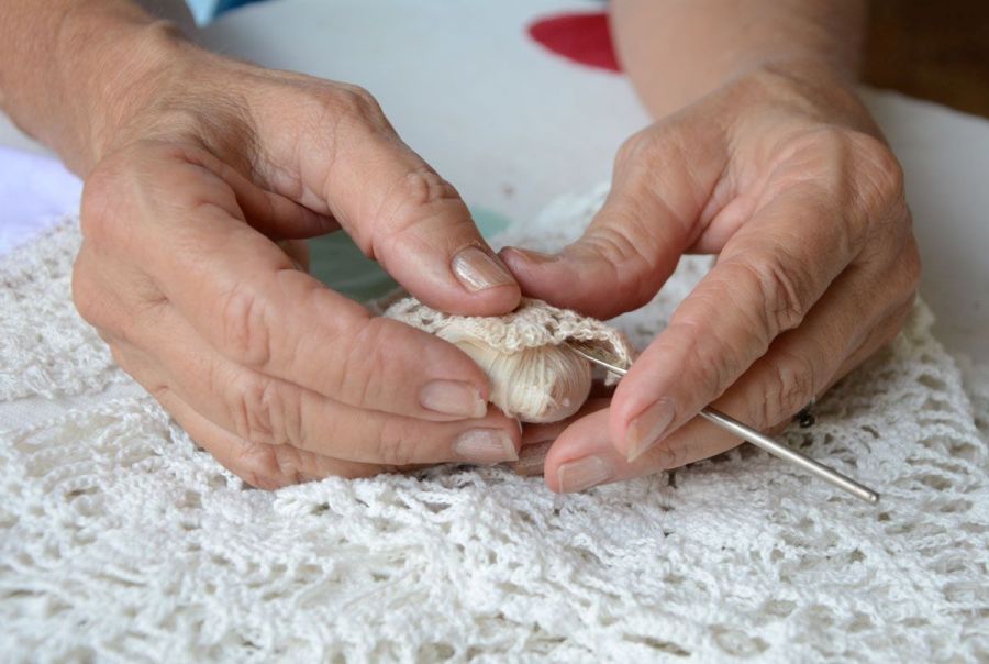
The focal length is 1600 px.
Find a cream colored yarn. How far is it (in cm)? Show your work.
Location: (525, 353)
Endpoints: (385, 313), (611, 377)
Apparent size = sqrt((611 - 385)^2 + (377 - 313)^2) = 235 px
Physical size: about 6.0 cm
Depth = focal length * physical size / apparent size = 1600 * 6.0 / 235 = 40.9 cm
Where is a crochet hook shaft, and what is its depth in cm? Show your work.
Location: (754, 436)
Endpoints: (567, 344), (877, 500)
Apparent size = sqrt((877 - 567)^2 + (500 - 344)^2) = 347 px
Physical size: about 8.8 cm
Depth = focal length * physical size / apparent size = 1600 * 8.8 / 347 = 40.6 cm
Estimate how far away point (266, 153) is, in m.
0.426
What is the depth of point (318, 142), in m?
0.419
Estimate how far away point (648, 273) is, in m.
0.452
